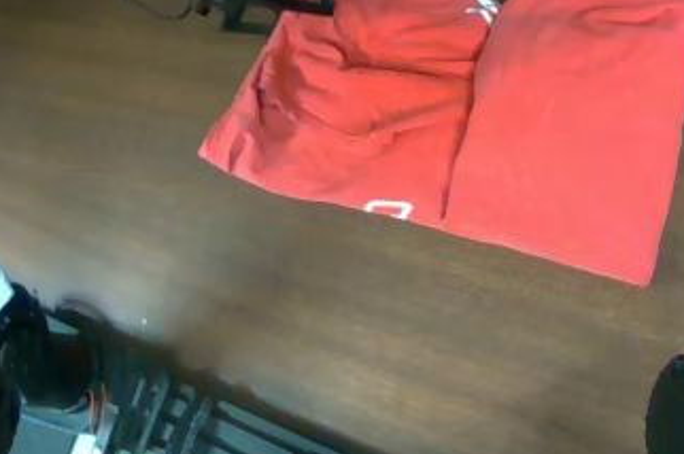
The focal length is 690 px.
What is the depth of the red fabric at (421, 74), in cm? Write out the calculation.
Physical size ≈ 35.8 cm
Edge pixels: (273, 37), (681, 139)
Apparent size = sqrt((681 - 273)^2 + (139 - 37)^2) = 421 px
Distance = focal length * physical size / apparent size = 690 * 35.8 / 421 = 58.7 cm
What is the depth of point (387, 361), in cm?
52.8
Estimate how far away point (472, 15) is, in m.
0.586
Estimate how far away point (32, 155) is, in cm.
78.3
